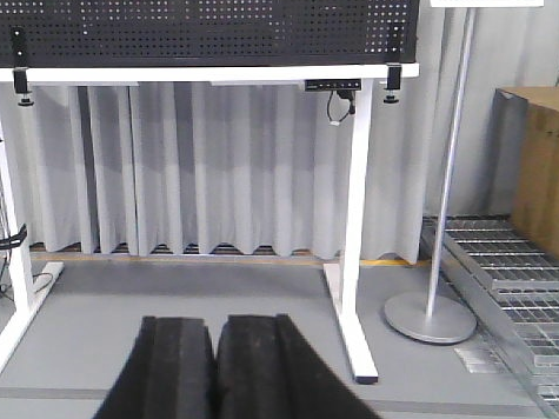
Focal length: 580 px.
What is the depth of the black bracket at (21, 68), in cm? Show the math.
True size ≈ 17.6 cm
Edge pixels: (17, 27), (25, 106)
Apparent size = √((25 − 17)² + (106 − 27)²) = 79 px
Depth = focal length × true size / apparent size = 580 × 17.6 / 79 = 129.2 cm
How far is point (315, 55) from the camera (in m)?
1.341
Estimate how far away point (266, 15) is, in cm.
130.8
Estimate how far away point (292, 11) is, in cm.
130.4
